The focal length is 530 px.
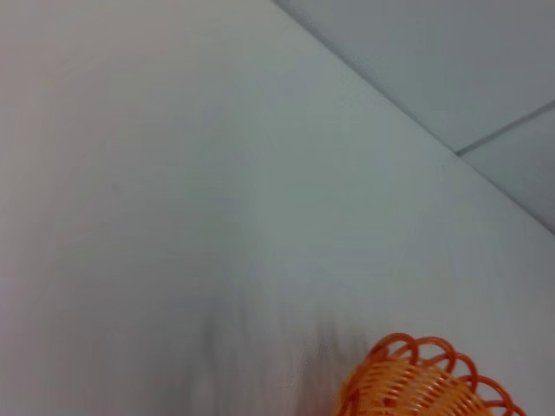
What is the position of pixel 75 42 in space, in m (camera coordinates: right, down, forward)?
(-0.092, -0.079, 0.250)

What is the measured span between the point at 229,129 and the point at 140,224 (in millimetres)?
103

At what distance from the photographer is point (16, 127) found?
207mm

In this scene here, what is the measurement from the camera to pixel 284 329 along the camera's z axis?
0.897ft

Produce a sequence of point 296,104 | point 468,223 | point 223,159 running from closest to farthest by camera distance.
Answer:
point 223,159
point 296,104
point 468,223

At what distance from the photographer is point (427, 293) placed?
1.384 feet

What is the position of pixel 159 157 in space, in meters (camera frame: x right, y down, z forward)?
(-0.055, -0.026, 0.259)

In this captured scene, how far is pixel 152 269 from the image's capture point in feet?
0.743

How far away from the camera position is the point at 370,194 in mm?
421

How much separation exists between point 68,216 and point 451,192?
0.452 m

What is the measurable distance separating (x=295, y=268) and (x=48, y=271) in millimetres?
146

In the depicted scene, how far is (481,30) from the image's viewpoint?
0.468m

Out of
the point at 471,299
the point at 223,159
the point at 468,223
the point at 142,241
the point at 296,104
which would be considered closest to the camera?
the point at 142,241

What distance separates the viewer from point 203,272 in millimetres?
248

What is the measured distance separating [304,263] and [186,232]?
0.292 ft

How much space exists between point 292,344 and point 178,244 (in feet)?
0.266

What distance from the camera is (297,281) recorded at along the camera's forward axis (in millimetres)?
300

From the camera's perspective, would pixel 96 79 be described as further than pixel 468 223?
No

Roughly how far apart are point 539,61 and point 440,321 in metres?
0.273

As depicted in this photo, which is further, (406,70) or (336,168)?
(406,70)

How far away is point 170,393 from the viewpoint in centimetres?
20.7

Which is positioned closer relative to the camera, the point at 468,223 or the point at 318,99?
the point at 318,99

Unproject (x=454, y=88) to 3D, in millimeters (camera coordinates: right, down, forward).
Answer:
(182, -121, 530)
